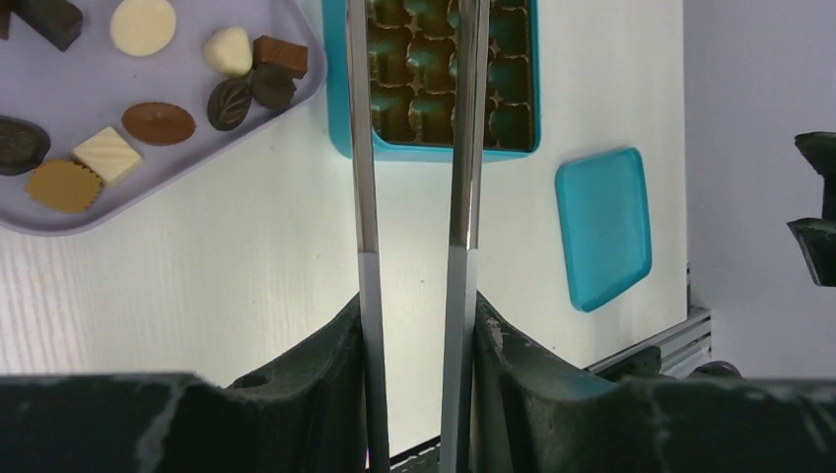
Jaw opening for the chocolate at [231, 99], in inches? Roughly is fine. 1 inch.
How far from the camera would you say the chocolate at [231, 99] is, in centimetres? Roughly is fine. 27 centimetres.
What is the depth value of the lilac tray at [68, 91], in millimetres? 235 millimetres.
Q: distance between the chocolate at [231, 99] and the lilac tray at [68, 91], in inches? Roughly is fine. 3 inches.
